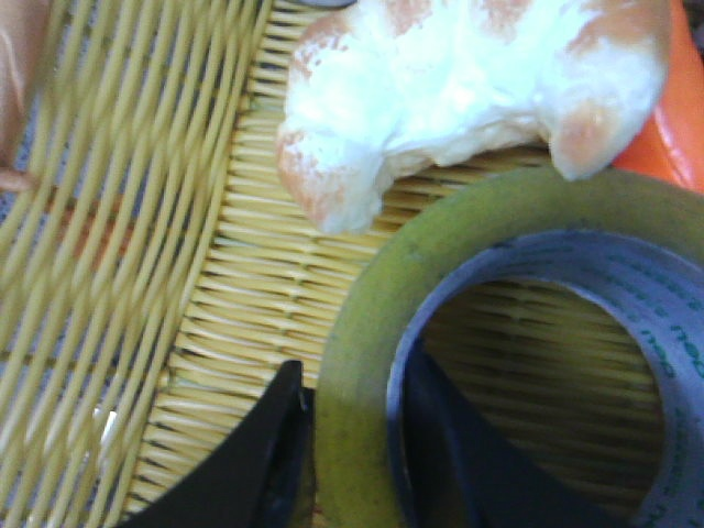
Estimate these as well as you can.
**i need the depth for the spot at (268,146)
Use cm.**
Around 18.5 cm

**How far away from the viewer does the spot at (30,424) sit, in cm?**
Around 8.9 cm

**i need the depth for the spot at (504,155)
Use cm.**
Around 17.2 cm

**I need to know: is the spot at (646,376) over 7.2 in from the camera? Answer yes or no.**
No

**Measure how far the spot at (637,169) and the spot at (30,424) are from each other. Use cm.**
Around 13.4 cm

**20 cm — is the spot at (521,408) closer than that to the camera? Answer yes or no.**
Yes

